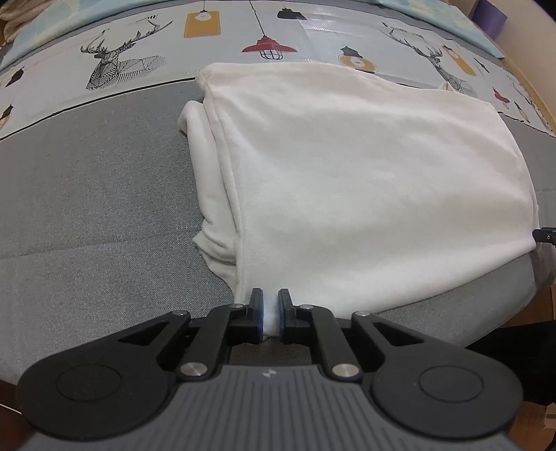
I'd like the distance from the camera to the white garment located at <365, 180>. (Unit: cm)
21.1 cm

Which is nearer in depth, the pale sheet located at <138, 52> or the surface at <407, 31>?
The pale sheet located at <138, 52>

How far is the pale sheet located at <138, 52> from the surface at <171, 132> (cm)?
21.4 cm

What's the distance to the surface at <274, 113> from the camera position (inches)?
8.7 in

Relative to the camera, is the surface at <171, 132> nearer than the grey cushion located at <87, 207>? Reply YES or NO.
NO

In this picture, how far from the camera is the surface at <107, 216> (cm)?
20.9 cm

